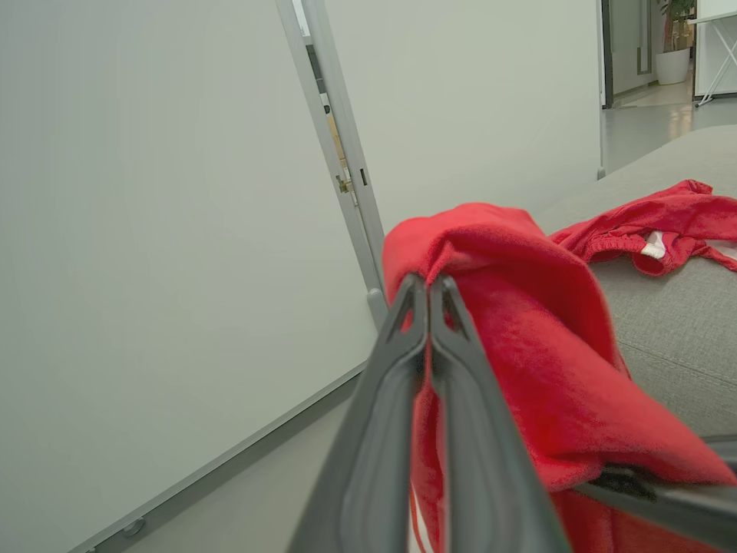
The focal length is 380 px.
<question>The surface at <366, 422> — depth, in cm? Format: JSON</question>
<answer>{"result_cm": 6.6}</answer>
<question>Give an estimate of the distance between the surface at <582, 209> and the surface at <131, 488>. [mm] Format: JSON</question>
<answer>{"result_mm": 931}</answer>
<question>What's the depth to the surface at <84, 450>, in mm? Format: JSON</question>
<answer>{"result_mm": 644}</answer>
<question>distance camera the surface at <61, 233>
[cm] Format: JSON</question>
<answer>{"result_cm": 56.9}</answer>
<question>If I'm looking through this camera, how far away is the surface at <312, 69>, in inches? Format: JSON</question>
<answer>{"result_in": 27.3}</answer>
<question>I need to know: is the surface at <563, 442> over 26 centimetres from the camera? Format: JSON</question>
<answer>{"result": false}</answer>
